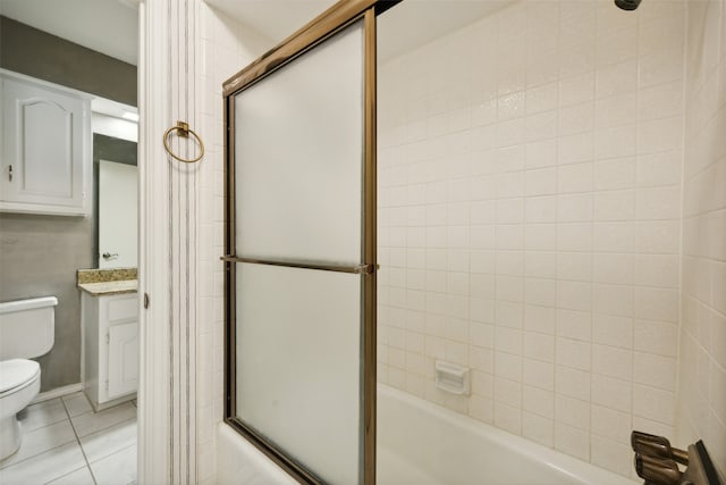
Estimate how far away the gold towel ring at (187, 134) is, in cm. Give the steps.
Edges: (168, 128), (199, 161)
Physical span ≈ 18.5 cm
Apparent span = sqrt((199 - 168)^2 + (161 - 128)^2) = 45 px
Focal length ≈ 310 px
Distance = focal length * physical span / apparent span = 310 * 18.5 / 45 = 127.4 cm
